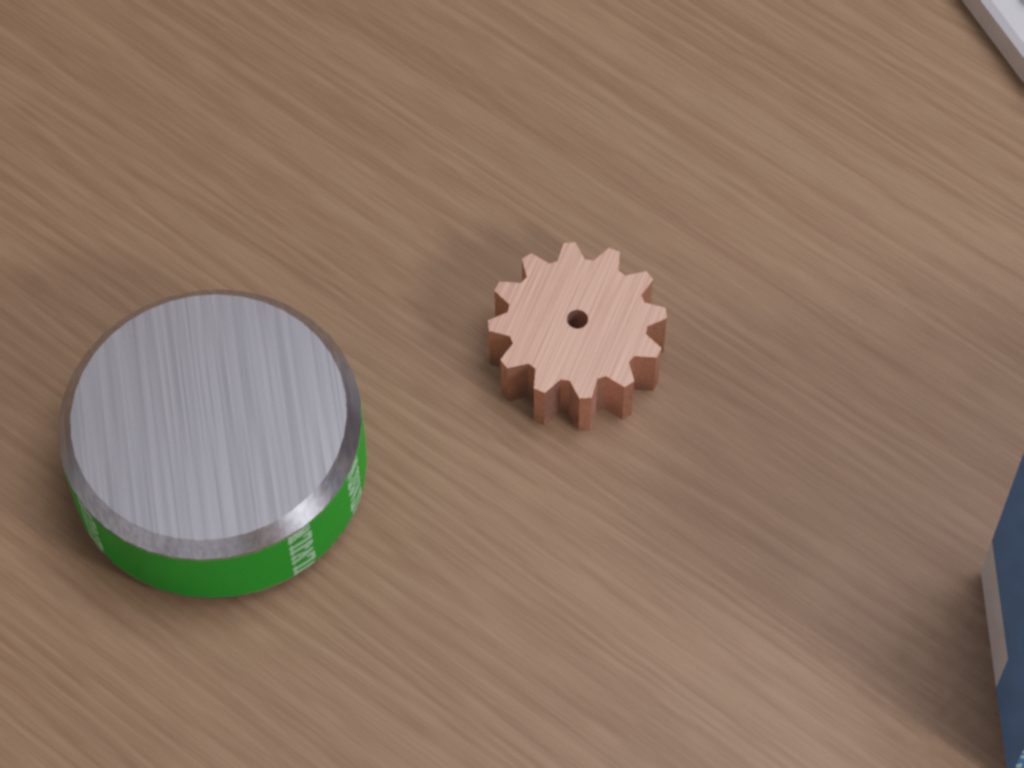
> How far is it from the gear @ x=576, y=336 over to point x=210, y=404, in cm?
~10.8 centimetres
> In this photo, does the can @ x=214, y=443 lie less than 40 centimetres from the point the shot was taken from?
No
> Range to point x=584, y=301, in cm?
~78.7 centimetres
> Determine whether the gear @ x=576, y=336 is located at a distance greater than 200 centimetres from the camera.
No
